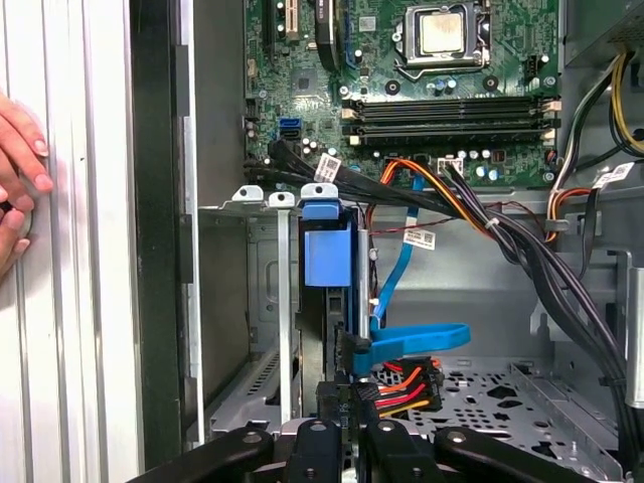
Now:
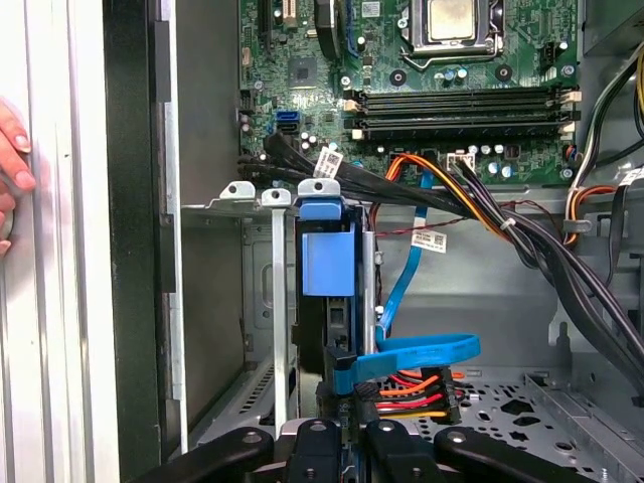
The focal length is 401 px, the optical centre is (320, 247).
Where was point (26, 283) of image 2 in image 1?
[44, 279]
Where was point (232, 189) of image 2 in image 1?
[243, 192]
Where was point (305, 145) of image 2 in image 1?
[306, 150]
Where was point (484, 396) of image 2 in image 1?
[472, 383]
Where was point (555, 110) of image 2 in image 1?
[538, 118]
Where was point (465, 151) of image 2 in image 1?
[454, 156]
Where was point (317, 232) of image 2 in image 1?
[317, 230]
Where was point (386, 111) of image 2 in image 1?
[382, 118]
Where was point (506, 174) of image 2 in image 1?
[493, 177]
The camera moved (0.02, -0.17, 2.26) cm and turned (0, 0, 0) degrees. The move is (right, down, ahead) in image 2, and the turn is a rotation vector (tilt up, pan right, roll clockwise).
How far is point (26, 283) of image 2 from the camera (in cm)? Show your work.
Match in image 1: (44, 279)
Lens distortion: small
With the camera's turn undone = (44, 279) rotated by (0, 0, 0) degrees = (44, 279)
Parallax in x = 44 - 26 = 18 px
Pixels from centre = 44 - 320 = -276 px
Depth = (focal length * move right - pixels from centre * move ahead) / parallax = (401 * 0.02 - (-276) * 2.26) / 18 = (8.02 - (-623.76)) / 18 = 631.78 / 18 = 35.1 cm
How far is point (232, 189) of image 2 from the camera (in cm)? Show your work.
Match in image 1: (243, 192)
Lens distortion: small
With the camera's turn undone = (243, 192) rotated by (0, 0, 0) degrees = (243, 192)
Parallax in x = 243 - 232 = 11 px
Pixels from centre = 243 - 320 = -77 px
Depth = (focal length * move right - pixels from centre * move ahead) / parallax = (401 * 0.02 - (-77) * 2.26) / 11 = (8.02 - (-174.02)) / 11 = 182.04 / 11 = 16.5 cm
